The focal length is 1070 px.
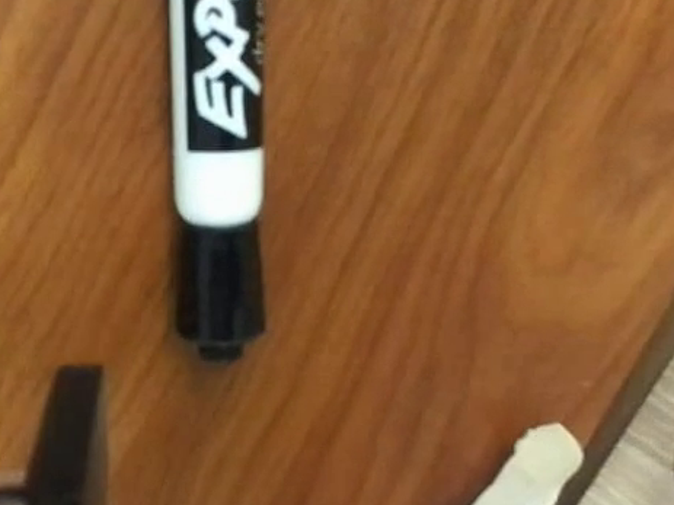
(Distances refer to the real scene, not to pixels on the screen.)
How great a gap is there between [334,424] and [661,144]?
0.300 feet

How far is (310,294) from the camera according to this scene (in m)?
0.214

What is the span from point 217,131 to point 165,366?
0.160 feet

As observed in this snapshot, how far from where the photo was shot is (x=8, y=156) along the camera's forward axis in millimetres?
185

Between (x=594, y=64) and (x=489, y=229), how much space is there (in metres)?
0.039

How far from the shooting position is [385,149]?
213mm

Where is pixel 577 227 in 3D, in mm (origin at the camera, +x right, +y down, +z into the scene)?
(50, -5, 234)

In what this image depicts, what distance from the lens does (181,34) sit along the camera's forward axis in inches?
7.27

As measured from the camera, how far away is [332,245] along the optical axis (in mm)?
213

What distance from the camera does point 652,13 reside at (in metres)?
0.228

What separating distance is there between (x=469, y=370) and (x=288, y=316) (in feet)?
0.145

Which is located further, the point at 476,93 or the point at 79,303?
the point at 476,93

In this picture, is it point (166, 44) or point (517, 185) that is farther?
point (517, 185)

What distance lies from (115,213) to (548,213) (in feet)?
0.301

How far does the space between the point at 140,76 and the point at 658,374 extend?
0.138m

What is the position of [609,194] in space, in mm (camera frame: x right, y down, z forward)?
(57, -12, 235)

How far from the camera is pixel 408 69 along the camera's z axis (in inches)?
8.29

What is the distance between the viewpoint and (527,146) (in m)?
0.225

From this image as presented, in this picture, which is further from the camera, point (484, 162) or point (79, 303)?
point (484, 162)

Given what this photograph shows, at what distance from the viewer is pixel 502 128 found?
0.221m

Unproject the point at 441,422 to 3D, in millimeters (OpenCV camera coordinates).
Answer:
(22, 37, 234)
